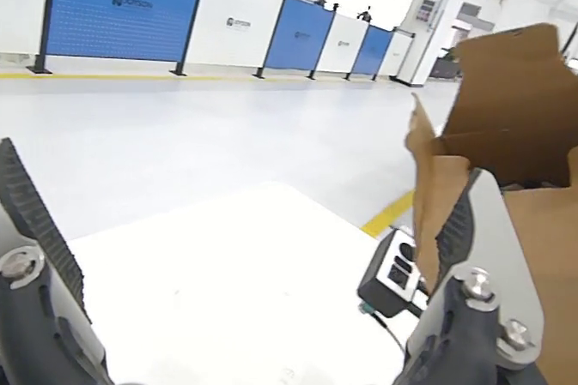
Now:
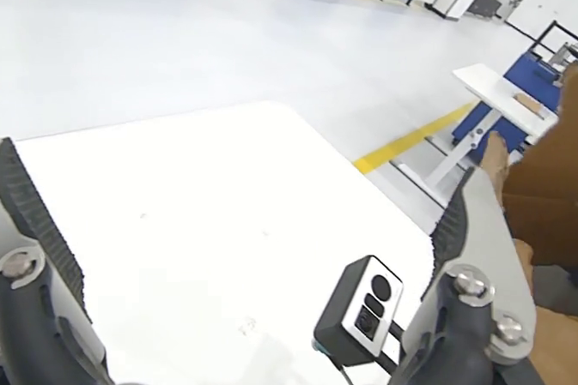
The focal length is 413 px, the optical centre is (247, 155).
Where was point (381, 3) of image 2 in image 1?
[349, 83]
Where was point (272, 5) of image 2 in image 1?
[250, 101]
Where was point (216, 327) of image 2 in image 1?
[259, 380]
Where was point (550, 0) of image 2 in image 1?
hidden
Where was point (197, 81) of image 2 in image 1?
[193, 180]
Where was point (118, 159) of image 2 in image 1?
[146, 247]
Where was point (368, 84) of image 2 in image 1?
[354, 157]
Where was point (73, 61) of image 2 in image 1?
[74, 178]
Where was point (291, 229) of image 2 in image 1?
[309, 288]
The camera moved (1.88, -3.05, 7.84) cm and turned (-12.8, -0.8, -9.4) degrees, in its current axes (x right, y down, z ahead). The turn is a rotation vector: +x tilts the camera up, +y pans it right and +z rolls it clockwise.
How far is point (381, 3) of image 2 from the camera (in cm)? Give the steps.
Same point in image 1: (349, 83)
Lens distortion: small
With the camera's turn undone = (349, 83) rotated by (12.8, 0.8, 9.4) degrees = (381, 2)
Disparity in y = 2 - 3 = -1 px, too small to triangulate
Depth by eye ~ 583.7 cm
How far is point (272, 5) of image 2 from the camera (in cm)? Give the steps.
Same point in image 1: (250, 101)
Lens distortion: small
With the camera's turn undone = (250, 101) rotated by (12.8, 0.8, 9.4) degrees = (273, 5)
Disparity in x = 273 - 272 = 1 px, too small to triangulate
Depth by eye ~ 383.3 cm
